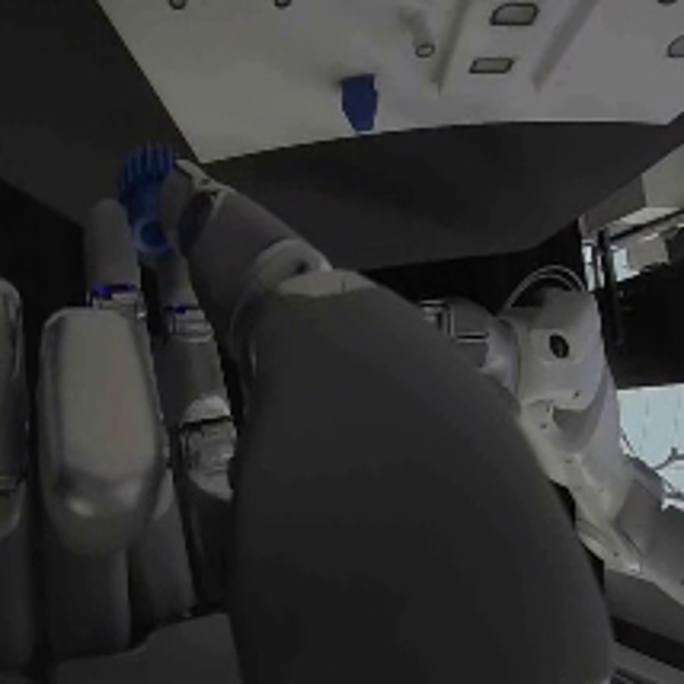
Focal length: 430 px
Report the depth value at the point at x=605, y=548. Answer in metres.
That's 0.519 meters.
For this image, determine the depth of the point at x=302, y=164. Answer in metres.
I'd estimate 0.326 meters.
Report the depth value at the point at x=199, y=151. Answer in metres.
Roughly 0.271 meters from the viewpoint.
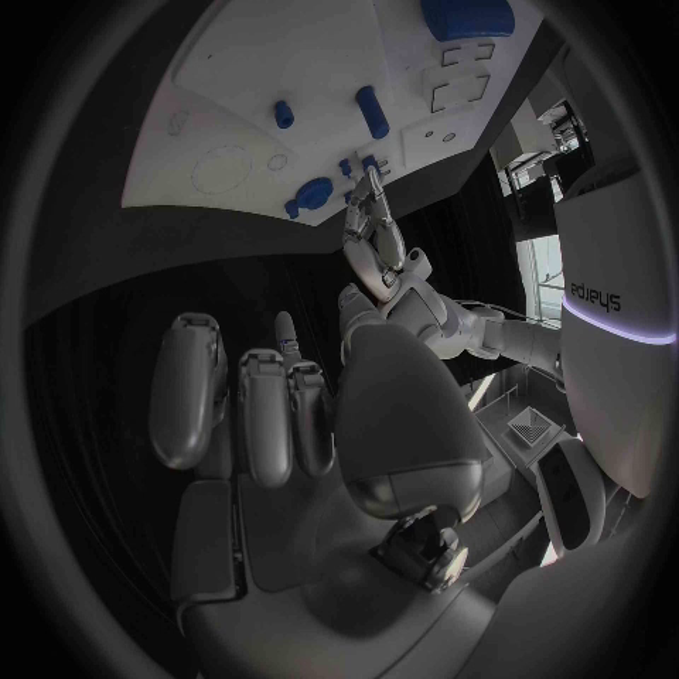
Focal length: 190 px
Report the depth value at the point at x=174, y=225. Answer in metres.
That's 0.168 meters.
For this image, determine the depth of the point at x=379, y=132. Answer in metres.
I'd estimate 0.114 meters.
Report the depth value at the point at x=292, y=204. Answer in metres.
Roughly 0.267 meters from the viewpoint.
